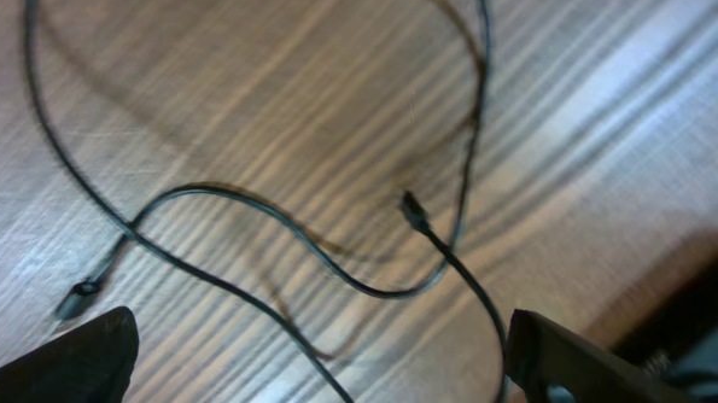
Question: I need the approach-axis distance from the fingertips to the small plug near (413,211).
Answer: 90 millimetres.

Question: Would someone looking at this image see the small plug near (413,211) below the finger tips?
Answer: No.

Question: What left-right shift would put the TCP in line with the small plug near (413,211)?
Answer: Right by 39 millimetres.

